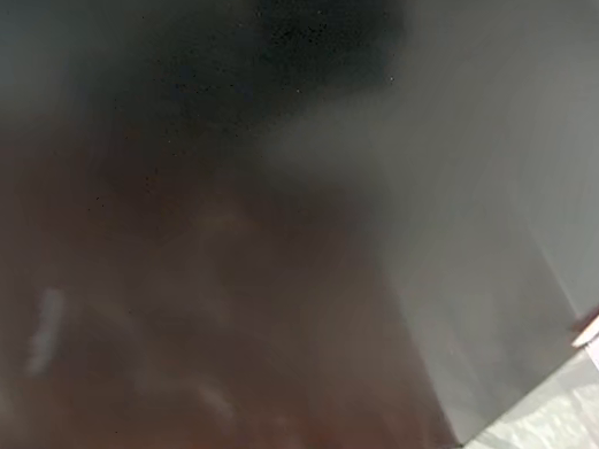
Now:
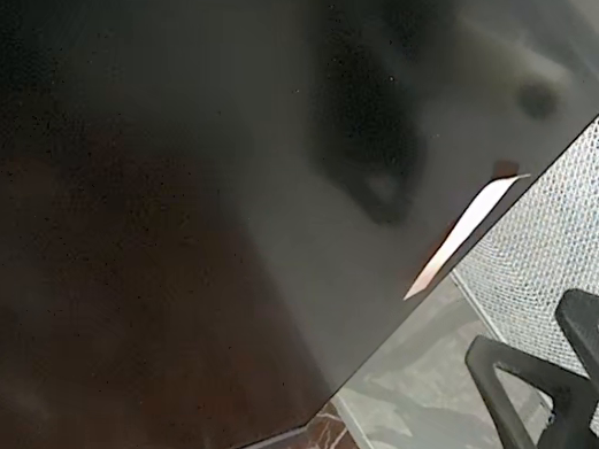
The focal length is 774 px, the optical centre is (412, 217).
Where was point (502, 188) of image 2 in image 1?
out of view
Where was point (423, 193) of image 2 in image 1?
out of view
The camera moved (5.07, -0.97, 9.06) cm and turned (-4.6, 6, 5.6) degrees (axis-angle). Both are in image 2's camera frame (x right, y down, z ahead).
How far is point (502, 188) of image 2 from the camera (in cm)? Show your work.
Same point in image 1: out of view, so can't triangulate
Depth by eye ~ 32.7 cm
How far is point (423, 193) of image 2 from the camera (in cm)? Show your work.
Same point in image 1: out of view, so can't triangulate
Depth by eye ~ 28.4 cm
